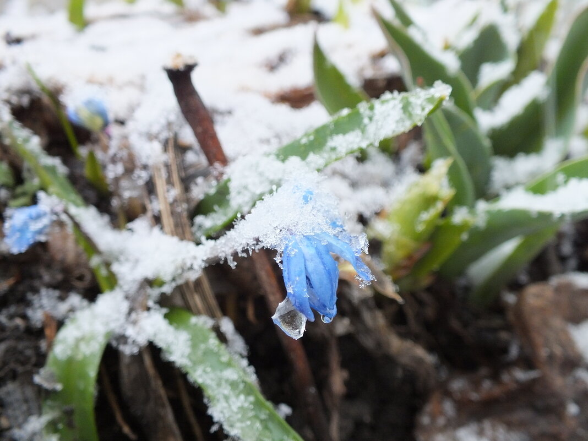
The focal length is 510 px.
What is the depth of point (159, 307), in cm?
11.5
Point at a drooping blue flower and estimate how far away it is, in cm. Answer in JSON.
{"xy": [315, 267], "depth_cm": 7.5}
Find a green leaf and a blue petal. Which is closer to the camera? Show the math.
Green leaf: at (336, 142), depth ≈ 9.9 cm
Blue petal: at (296, 278), depth ≈ 7.3 cm
Compare the depths: 7.3 < 9.9
Closer to the camera: blue petal
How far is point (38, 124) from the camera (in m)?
0.157
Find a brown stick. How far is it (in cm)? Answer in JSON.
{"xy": [196, 113], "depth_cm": 11.1}
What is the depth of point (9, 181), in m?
0.137
